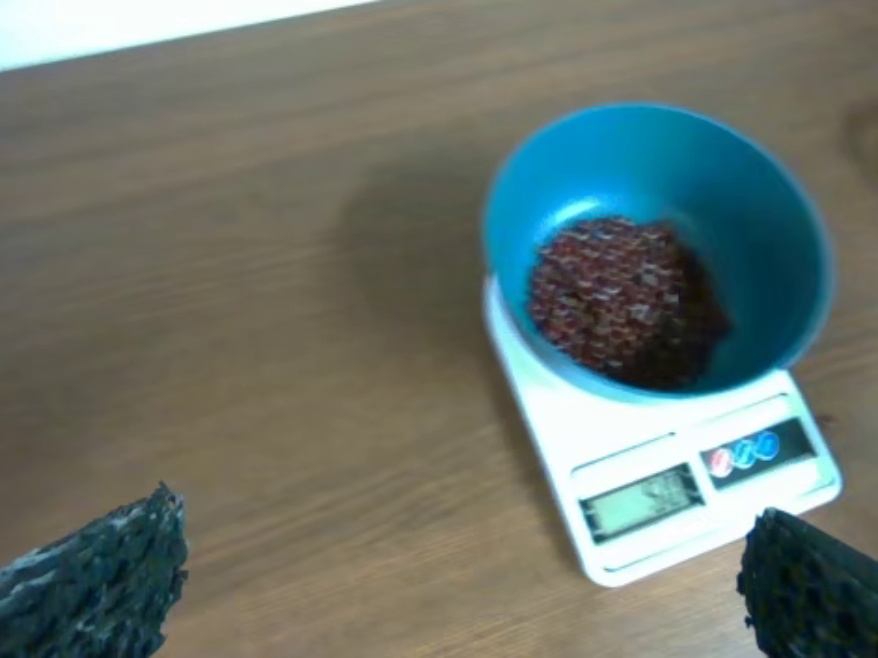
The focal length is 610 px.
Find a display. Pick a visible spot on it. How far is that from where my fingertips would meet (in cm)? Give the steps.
Where the fingertips would meet: pixel (468, 537), depth: about 9.5 cm
Display: pixel (625, 509), depth: about 32.0 cm
Ahead = object depth - fingertip depth = 32.0 - 9.5 = 22.5 cm
Right of the fingertips: about 8.1 cm
Down from the fingertips: about 6.5 cm
Straight-line distance = sqrt(ahead^2 + right^2 + down^2) = sqrt(22.5^2 + 8.1^2 + 6.5^2) = 24.8 cm
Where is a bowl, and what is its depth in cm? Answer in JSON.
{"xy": [645, 163], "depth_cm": 35.7}
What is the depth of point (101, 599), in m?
0.075
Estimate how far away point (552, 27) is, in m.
0.514
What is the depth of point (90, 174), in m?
0.425
